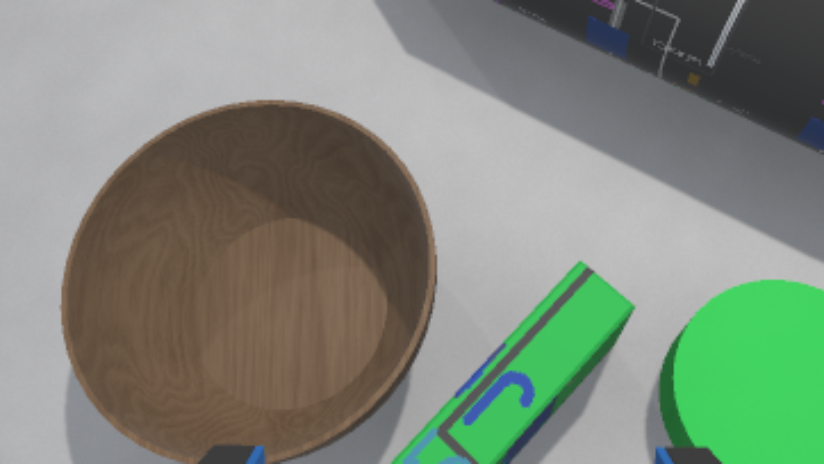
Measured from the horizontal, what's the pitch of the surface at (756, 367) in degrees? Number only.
0

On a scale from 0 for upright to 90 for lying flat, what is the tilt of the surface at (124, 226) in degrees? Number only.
12

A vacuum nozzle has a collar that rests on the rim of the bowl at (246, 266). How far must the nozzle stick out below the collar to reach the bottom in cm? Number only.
3.8

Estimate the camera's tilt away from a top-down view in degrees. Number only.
21

